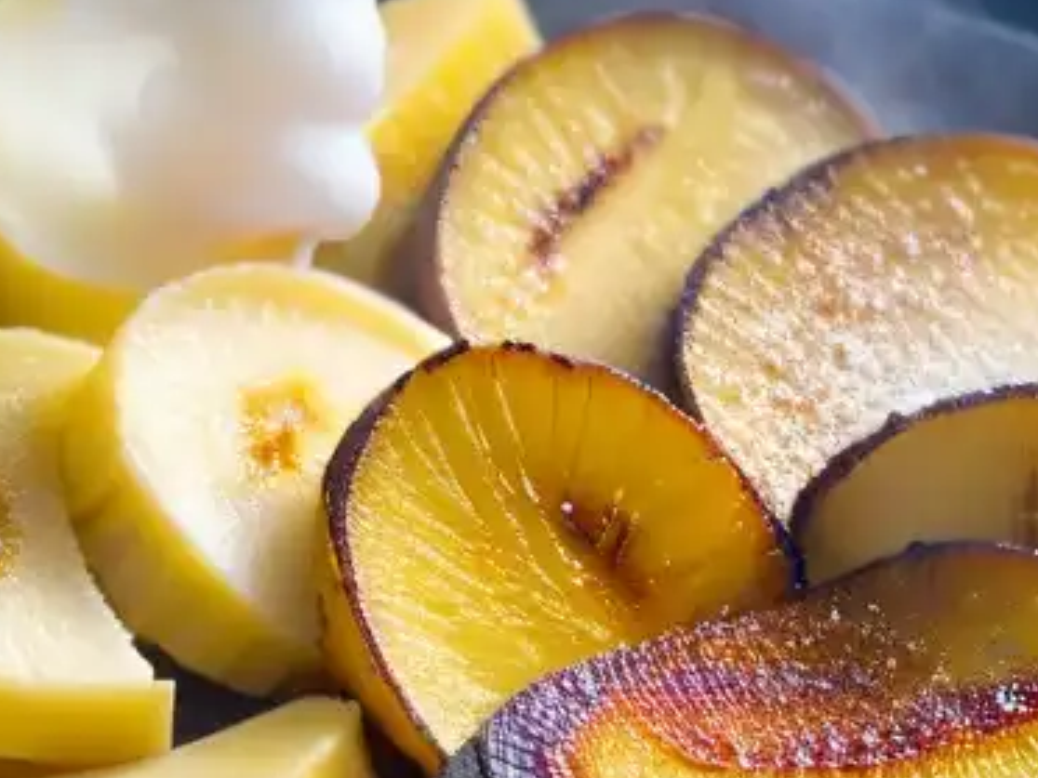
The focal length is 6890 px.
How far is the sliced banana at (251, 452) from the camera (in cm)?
75.8
